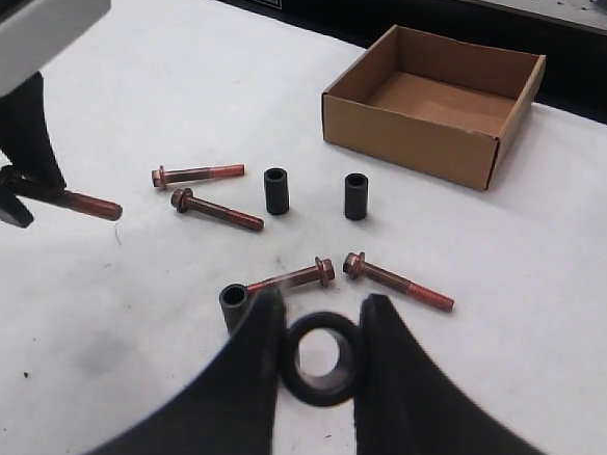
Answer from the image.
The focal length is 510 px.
The loose bolts at 397,282 and the loose sleeves at 275,189 are 0.109m apart.
The range from the camera to point 52,390 is 0.289m.
The camera depth at the loose bolts at 397,282 is 0.322m.
